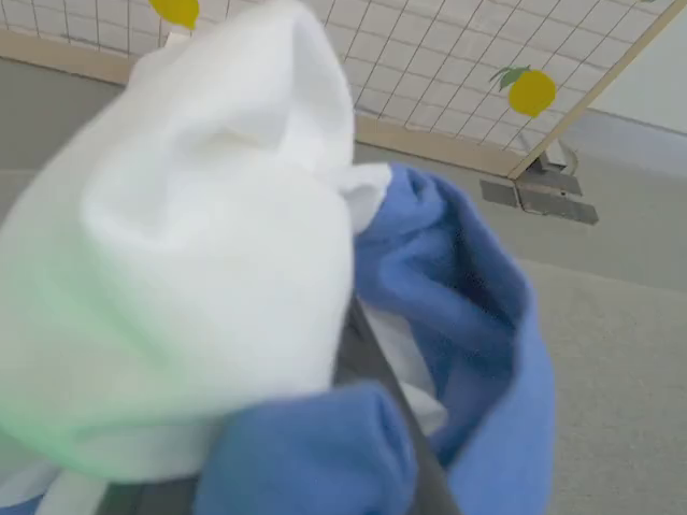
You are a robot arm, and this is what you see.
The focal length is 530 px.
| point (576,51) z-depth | 82.9 cm |
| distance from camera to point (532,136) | 98.3 cm |
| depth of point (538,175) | 113.2 cm |
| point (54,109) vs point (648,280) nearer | point (54,109) |
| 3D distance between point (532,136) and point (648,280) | 36.5 cm |
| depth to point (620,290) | 52.8 cm |
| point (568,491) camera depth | 37.7 cm |
